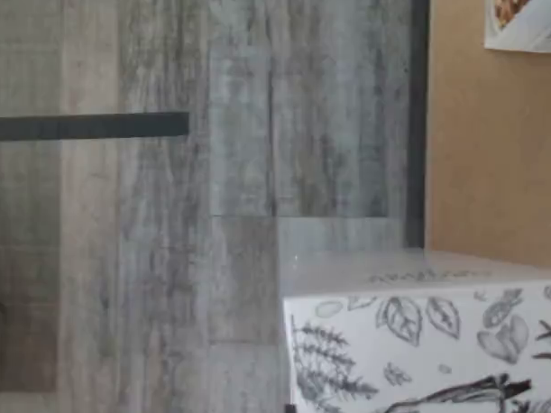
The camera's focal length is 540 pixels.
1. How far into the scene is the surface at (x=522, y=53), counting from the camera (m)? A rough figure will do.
0.33 m.
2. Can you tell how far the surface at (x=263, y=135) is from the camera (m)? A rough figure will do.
0.42 m.
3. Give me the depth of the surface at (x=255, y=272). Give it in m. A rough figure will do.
0.41 m.
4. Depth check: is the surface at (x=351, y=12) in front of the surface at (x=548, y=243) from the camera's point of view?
Nope.
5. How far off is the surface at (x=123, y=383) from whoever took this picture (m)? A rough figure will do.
0.42 m.
